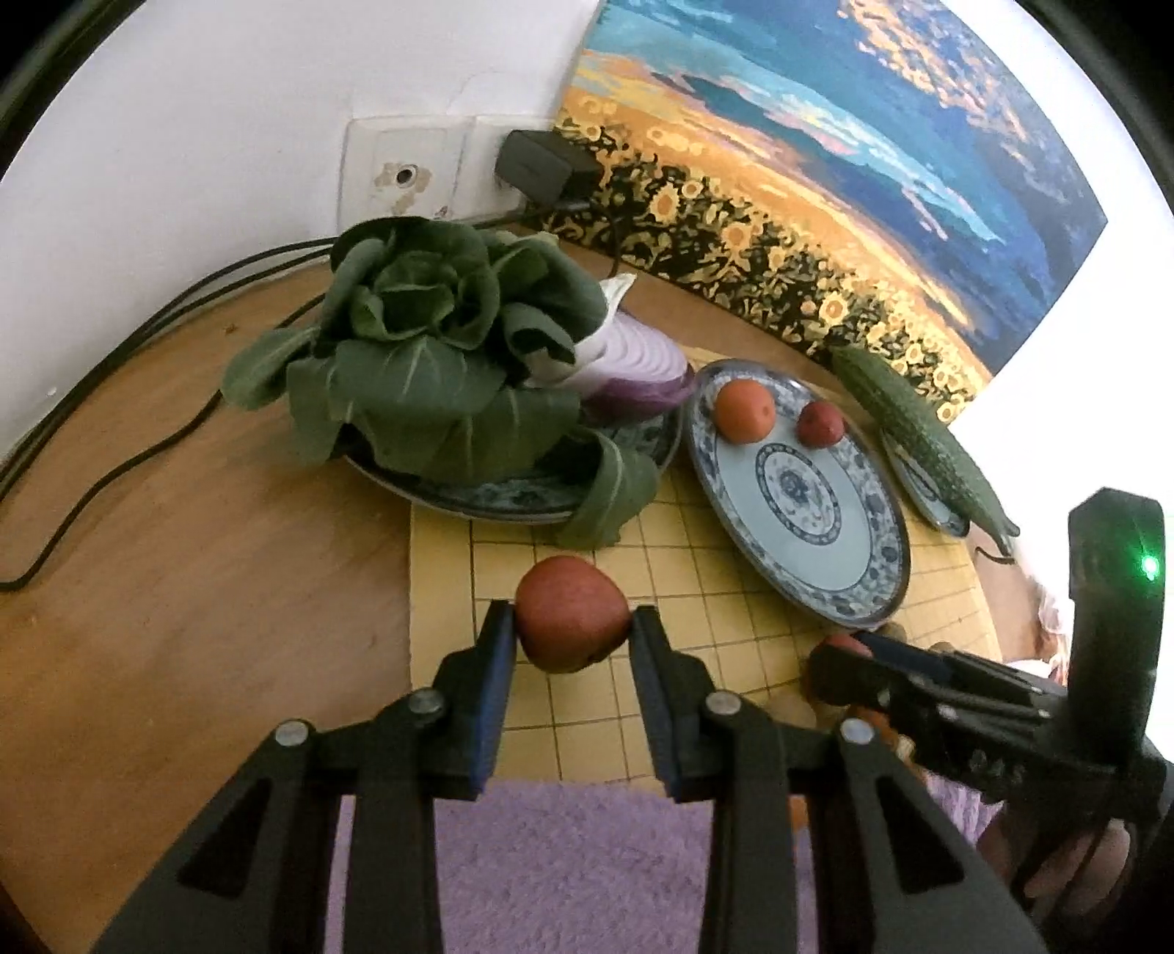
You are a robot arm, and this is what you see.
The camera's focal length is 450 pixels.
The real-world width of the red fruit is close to 1.1 inches.
